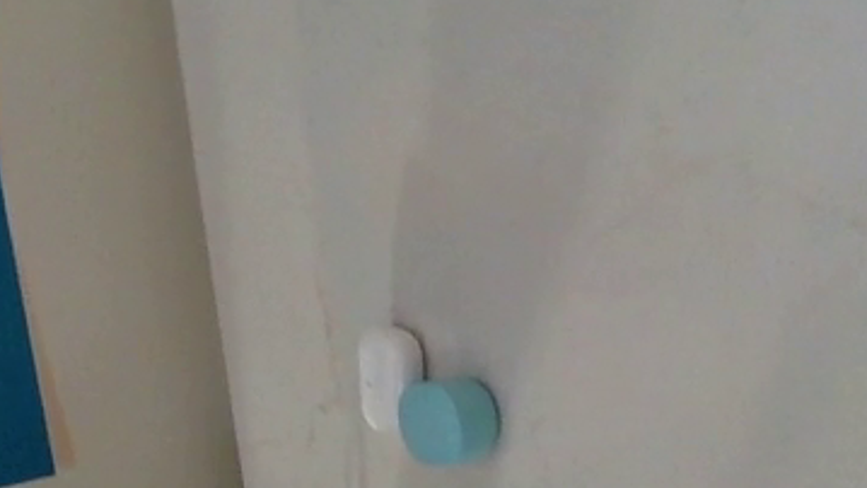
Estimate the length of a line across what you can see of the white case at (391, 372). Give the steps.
True span ≈ 5.7 cm
Edges: (391, 327), (391, 433)
Span in pixels = 433 - 327 = 106 px
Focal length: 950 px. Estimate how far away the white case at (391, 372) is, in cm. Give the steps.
Depth = focal length · true span / span in pixels = 950 · 5.7 / 106 = 51.1 cm
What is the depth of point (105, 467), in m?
0.76
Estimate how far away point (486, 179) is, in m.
0.42
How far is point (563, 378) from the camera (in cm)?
40.3
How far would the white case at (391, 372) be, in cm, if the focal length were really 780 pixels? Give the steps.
Depth = focal length · true span / span in pixels = 780 · 5.7 / 106 = 41.9 cm
